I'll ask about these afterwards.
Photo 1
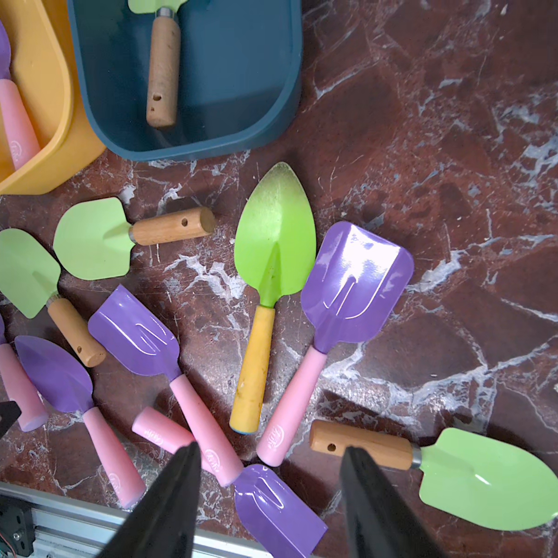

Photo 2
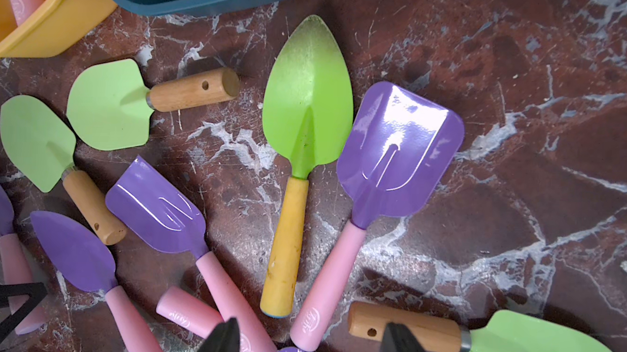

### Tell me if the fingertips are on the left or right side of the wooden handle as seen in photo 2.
right

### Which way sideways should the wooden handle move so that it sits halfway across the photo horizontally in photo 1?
right

